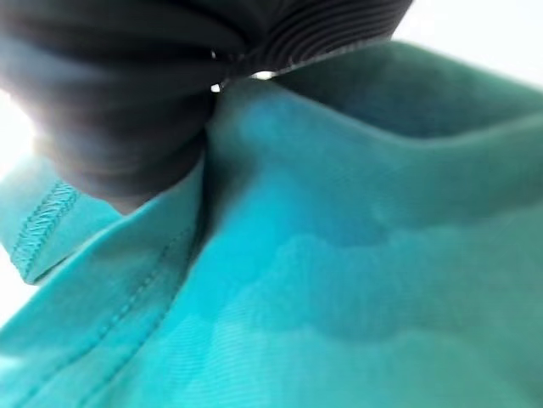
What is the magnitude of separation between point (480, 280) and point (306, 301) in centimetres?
4.0

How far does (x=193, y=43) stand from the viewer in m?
0.052

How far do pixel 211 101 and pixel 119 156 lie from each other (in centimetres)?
2.8

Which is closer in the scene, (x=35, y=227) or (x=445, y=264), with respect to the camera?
(x=445, y=264)

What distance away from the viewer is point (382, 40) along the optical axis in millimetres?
77

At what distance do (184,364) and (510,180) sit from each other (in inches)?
3.50

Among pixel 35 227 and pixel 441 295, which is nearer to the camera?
pixel 441 295

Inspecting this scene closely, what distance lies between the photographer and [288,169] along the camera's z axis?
73 mm

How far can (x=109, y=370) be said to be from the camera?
0.067 meters

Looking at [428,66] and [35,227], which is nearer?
[428,66]

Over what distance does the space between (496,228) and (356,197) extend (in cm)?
3.3

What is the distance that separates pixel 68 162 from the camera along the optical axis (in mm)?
65

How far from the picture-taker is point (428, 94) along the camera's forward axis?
73 mm

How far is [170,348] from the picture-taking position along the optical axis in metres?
0.066

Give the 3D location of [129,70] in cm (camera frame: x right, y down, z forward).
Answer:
(-2.3, -2.6, 4.7)

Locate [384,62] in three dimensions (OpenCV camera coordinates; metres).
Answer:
(0.036, -0.044, 0.077)

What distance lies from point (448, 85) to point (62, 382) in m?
0.121

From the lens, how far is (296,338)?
0.059 metres

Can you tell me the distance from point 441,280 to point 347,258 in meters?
0.022

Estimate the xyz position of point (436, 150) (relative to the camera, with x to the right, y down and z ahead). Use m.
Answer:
(0.046, -0.017, 0.069)

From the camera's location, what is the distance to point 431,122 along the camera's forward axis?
0.072m
